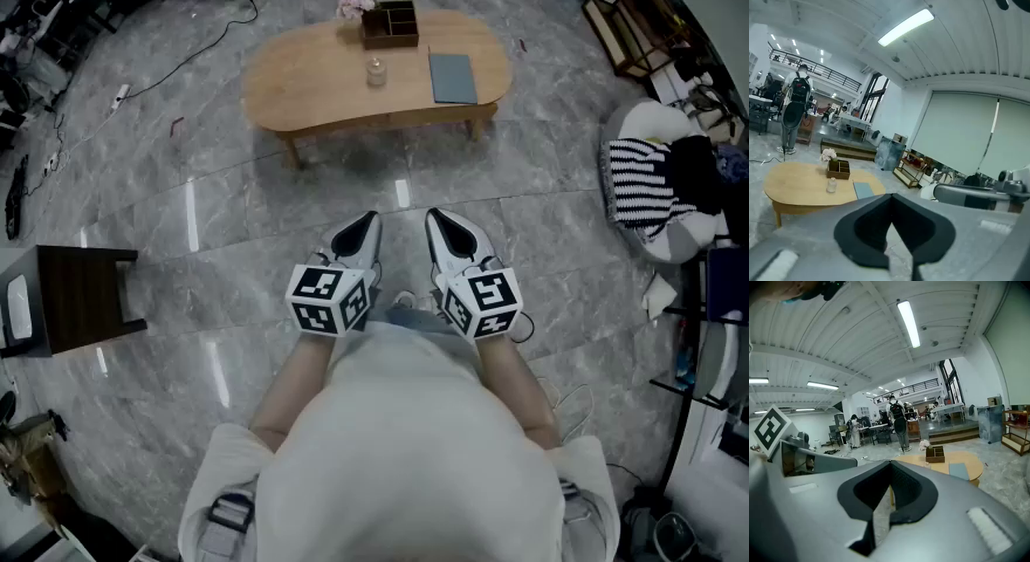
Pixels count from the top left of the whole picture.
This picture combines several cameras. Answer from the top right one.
Give the range difference of point (888, 173) relative to the jar seen at (830, 185). Reply in plain English.
Answer: Depth difference is 1.74 meters.
From this vantage point, how far off is point (940, 119)? Reply in plain English.
Answer: Somewhere near 2.21 meters.
Point (906, 122) — depth? Reply in plain English.
Answer: Looks like 2.77 meters.
